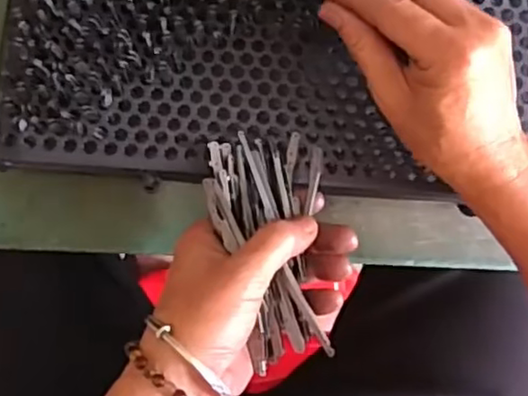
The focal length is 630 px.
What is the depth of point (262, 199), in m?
0.337
